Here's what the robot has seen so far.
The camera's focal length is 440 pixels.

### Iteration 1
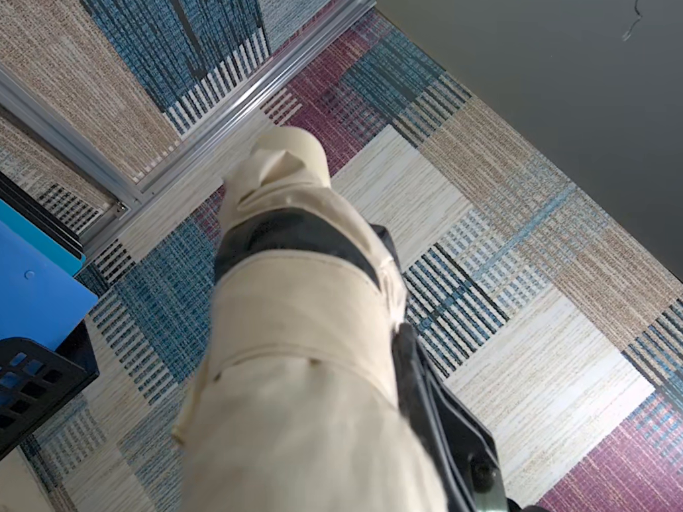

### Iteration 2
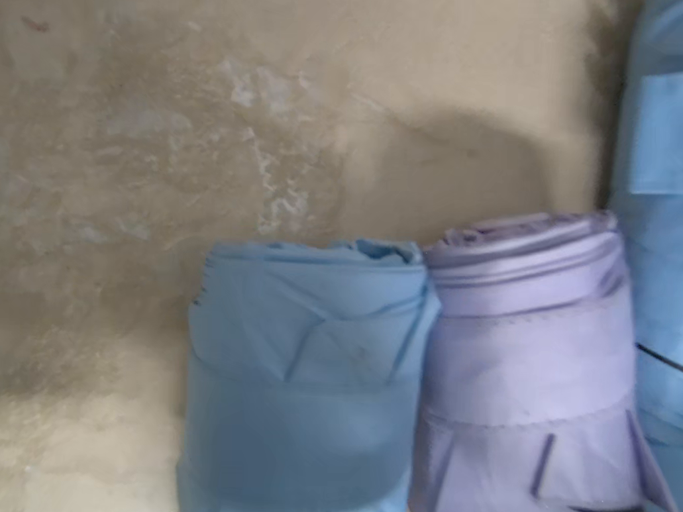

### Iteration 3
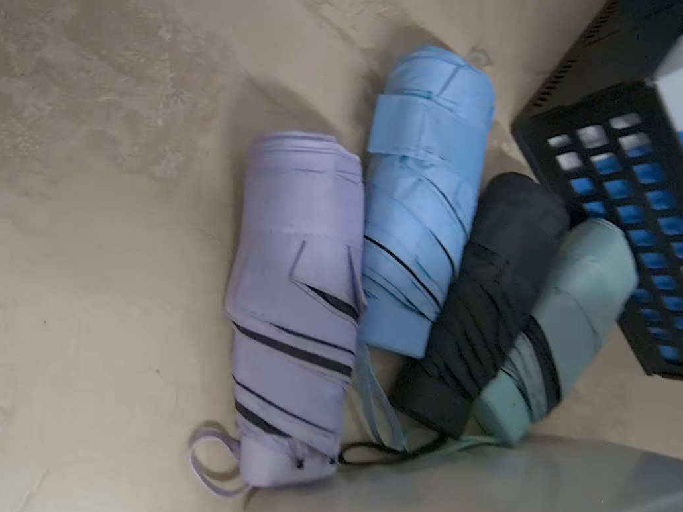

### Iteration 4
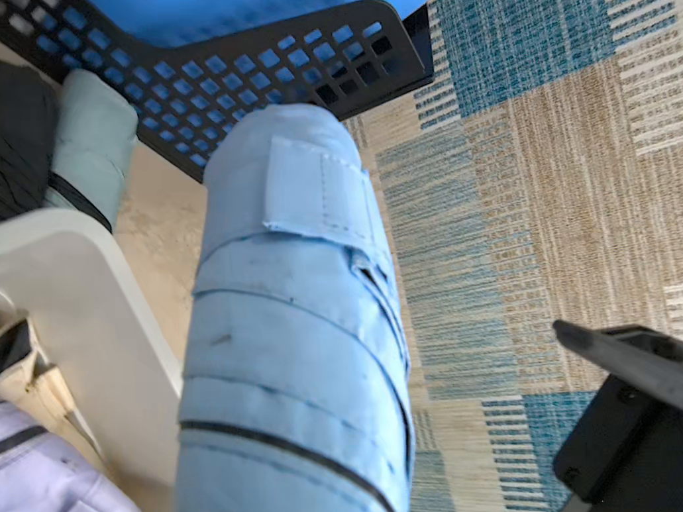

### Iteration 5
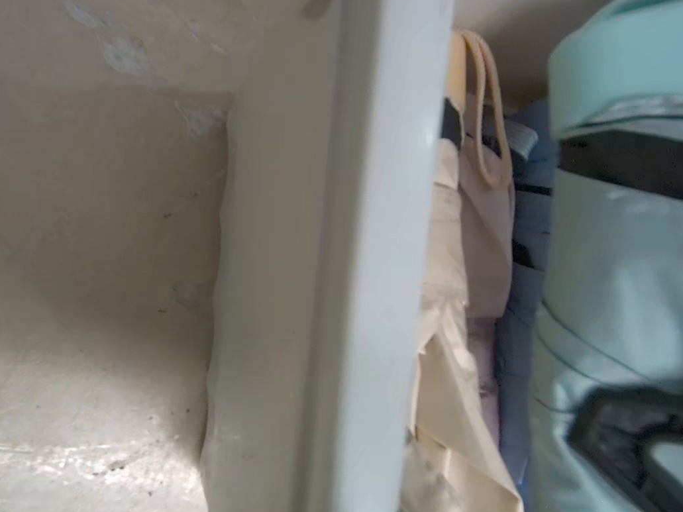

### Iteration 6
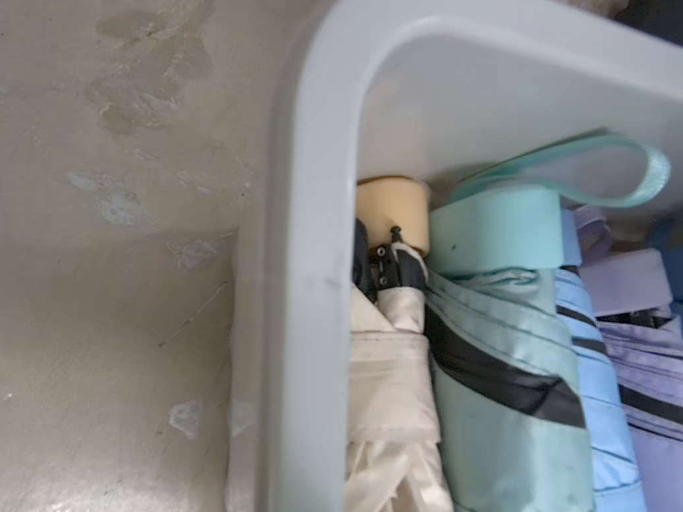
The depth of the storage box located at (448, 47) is 9.6 centimetres.
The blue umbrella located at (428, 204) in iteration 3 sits 24.2 centimetres from the camera.
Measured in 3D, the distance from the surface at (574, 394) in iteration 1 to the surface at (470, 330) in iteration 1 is 16.5 centimetres.
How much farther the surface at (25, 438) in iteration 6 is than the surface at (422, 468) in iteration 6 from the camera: 4.2 centimetres.
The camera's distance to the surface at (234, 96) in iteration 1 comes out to 79.7 centimetres.
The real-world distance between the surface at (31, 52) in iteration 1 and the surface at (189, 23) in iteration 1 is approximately 20.8 centimetres.
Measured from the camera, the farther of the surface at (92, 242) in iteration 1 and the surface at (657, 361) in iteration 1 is the surface at (92, 242) in iteration 1.
